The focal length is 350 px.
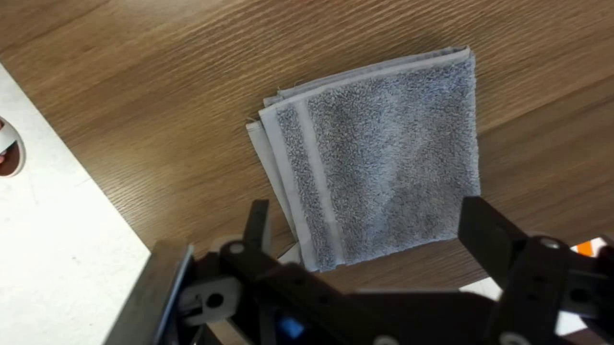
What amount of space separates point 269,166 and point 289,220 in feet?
0.167

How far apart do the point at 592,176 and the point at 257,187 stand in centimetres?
31.1

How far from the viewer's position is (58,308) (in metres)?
1.303

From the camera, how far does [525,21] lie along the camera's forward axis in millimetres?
274

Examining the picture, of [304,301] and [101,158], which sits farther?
[101,158]

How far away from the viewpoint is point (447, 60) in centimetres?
24.7

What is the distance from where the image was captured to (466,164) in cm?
27.5

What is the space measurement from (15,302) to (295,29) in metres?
1.577

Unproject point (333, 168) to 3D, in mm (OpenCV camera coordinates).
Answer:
(20, -4, 282)

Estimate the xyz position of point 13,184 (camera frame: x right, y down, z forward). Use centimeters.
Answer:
(-92.0, 3.2, 109.8)

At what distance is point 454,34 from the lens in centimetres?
27.7

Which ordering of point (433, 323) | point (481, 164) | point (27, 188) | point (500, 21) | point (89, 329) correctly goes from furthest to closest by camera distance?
point (89, 329) → point (27, 188) → point (481, 164) → point (500, 21) → point (433, 323)

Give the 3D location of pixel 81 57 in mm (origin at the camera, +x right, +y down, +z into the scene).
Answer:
(-181, -93, 280)

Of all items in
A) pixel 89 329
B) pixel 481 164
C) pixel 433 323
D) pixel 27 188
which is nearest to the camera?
pixel 433 323

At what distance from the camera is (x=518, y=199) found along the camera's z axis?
335 mm

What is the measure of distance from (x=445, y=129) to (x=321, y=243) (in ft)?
0.451

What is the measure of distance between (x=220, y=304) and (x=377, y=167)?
0.195m

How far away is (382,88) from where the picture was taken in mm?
260

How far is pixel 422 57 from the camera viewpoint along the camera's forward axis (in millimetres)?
260

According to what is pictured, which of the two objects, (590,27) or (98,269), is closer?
(590,27)

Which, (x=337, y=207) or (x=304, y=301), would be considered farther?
(x=337, y=207)

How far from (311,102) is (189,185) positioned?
0.141m

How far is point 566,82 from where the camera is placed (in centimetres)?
29.2
